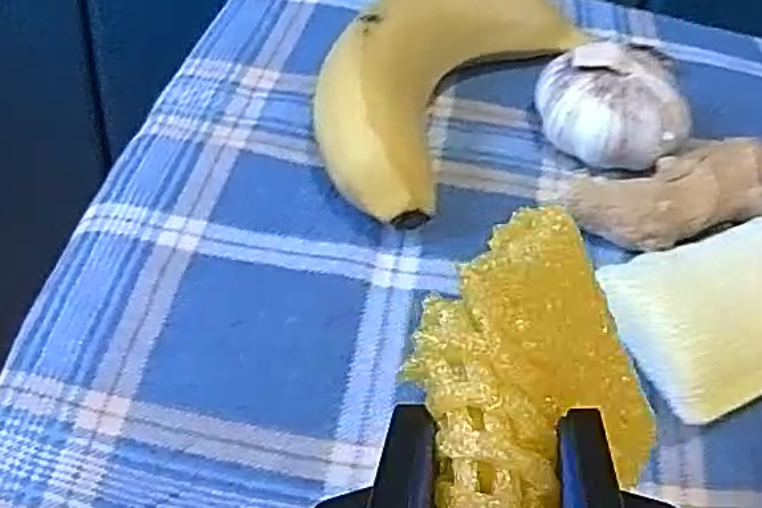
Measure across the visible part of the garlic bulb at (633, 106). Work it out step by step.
Real size: about 5.4 cm
Edges: (536, 106), (688, 106)
Size in the image = 688 - 536 = 152 px
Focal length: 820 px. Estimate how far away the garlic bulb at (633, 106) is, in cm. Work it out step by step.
Depth = focal length * real size / size in the image = 820 * 5.4 / 152 = 29.1 cm
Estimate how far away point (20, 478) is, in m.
0.169
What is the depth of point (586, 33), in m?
0.355
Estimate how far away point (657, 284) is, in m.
0.226
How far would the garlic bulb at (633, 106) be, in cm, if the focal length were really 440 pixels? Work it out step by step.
Depth = focal length * real size / size in the image = 440 * 5.4 / 152 = 15.6 cm
